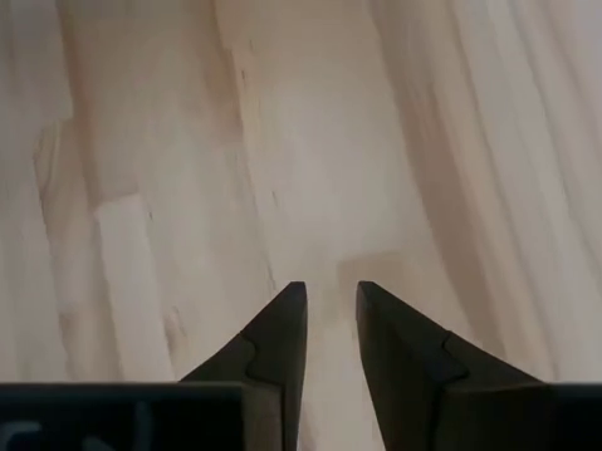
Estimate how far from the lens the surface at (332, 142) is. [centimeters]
About 29.0 cm

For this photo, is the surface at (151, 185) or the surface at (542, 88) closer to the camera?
The surface at (542, 88)

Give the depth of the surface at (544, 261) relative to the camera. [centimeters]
About 25.7 cm

